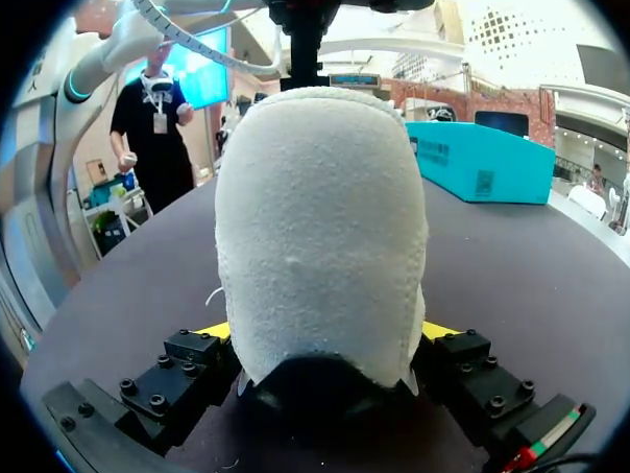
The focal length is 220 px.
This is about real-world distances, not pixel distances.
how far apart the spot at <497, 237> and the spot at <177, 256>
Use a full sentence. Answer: The distance from the spot at <497, 237> to the spot at <177, 256> is 0.402 meters.
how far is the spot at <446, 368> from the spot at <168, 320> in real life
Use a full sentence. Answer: The distance of the spot at <168, 320> from the spot at <446, 368> is about 0.189 meters.
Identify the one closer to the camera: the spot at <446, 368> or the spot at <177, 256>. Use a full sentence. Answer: Of the spot at <446, 368> and the spot at <177, 256>, the camera is closer to the spot at <446, 368>.
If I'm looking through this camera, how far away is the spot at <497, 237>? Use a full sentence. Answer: The spot at <497, 237> sits 0.207 meters from the camera.
